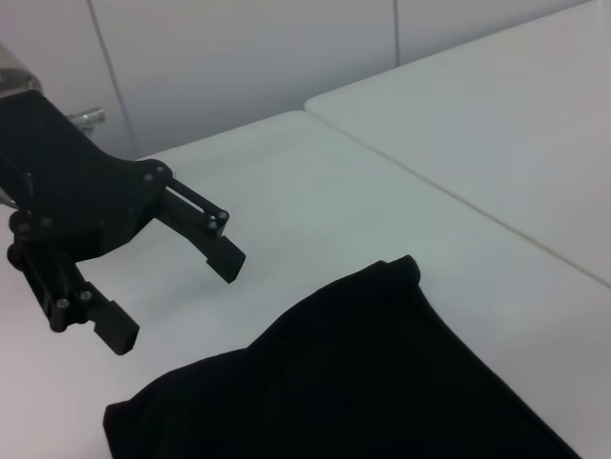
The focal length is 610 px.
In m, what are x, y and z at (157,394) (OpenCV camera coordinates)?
(-0.102, 0.113, 0.421)

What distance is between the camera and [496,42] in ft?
2.99

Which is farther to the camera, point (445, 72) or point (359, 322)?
point (445, 72)

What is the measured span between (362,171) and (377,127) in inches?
4.27

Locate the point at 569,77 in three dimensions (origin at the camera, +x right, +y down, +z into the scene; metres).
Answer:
(0.330, -0.190, 0.766)

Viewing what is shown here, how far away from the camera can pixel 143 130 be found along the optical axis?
80.9 cm

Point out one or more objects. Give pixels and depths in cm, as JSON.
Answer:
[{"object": "shirt", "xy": [353, 387], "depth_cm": 39.8}]

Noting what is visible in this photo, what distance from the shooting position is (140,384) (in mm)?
436

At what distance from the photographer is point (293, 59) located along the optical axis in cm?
84.4

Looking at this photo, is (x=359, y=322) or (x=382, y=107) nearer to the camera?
(x=359, y=322)

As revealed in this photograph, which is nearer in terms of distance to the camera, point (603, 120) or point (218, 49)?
point (603, 120)

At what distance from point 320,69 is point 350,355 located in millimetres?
546

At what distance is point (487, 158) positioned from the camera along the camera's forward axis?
632 mm

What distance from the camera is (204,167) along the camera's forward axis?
0.72 m

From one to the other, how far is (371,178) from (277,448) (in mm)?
334

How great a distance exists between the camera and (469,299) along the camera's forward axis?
18.04 inches

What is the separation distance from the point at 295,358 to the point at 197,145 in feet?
1.38

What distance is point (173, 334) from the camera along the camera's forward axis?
0.47 metres
